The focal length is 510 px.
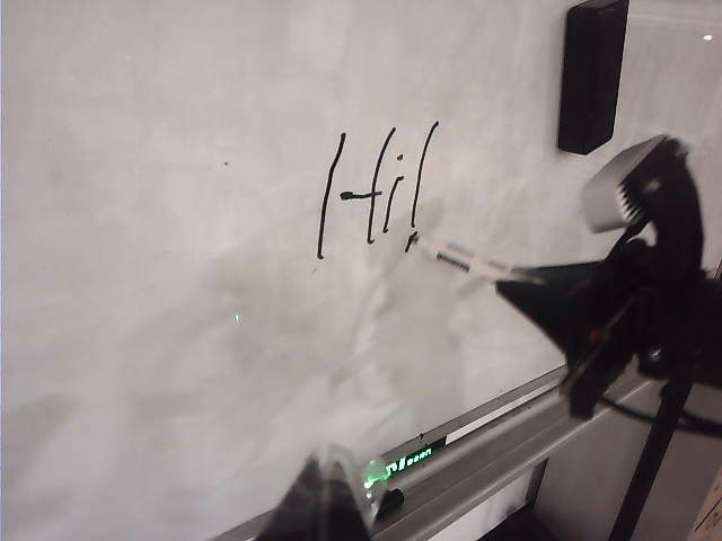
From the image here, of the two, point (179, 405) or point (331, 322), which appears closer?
point (179, 405)

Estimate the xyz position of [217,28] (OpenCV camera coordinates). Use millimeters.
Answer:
(-74, -118, 250)

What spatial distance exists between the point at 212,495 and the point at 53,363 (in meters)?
0.169

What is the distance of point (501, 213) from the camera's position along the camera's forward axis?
46.4 cm

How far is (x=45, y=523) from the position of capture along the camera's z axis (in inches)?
11.79

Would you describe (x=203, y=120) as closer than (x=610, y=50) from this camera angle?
Yes

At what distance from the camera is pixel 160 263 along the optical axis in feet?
0.917

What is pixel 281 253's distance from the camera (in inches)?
12.89

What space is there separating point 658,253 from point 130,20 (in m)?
0.276

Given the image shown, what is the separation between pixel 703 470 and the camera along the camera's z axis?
113.7cm

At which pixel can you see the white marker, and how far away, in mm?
(468, 263), 371 mm

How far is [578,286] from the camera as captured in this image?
0.306 m

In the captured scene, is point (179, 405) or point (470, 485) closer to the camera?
point (179, 405)

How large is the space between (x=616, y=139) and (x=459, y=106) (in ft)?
0.824

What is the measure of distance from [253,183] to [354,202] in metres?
0.079

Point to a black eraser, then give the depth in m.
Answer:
[592,73], 0.419 m

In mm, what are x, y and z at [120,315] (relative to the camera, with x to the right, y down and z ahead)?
(-135, 23, 277)

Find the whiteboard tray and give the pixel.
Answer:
[508, 445]

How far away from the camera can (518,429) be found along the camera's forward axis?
62.4cm

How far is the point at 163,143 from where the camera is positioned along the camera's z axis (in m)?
0.255
